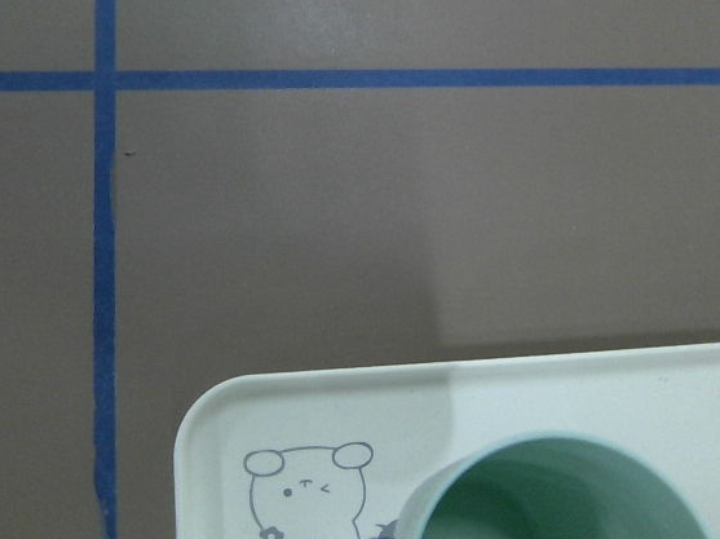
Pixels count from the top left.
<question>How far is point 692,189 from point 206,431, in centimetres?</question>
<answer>about 28 cm</answer>
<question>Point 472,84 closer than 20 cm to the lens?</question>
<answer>nope</answer>
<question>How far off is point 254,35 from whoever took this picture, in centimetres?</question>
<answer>about 30 cm</answer>
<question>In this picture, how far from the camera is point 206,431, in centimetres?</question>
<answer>about 28 cm</answer>
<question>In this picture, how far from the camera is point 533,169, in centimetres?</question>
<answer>about 32 cm</answer>
